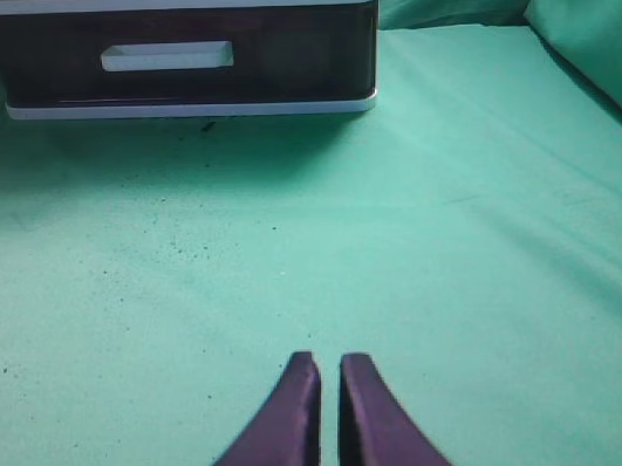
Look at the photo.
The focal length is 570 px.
Order the surface at 18,66 and the surface at 613,267 by distance to the camera: which is closest? Tell me briefly.
=> The surface at 613,267 is nearer.
Range to the surface at 426,454? Tell me briefly.
=> Looks like 7.9cm.
Quick one: depth of the surface at 265,317? Tell me briefly.
=> Approximately 30.0cm.
Estimate, in the real 3D scene, the distance from the surface at 91,210 to the surface at 265,317. Tell me briefly.
=> Roughly 16.5cm.
distance from camera to the surface at 463,418? Tell me briefly.
=> I'd estimate 24.5cm.
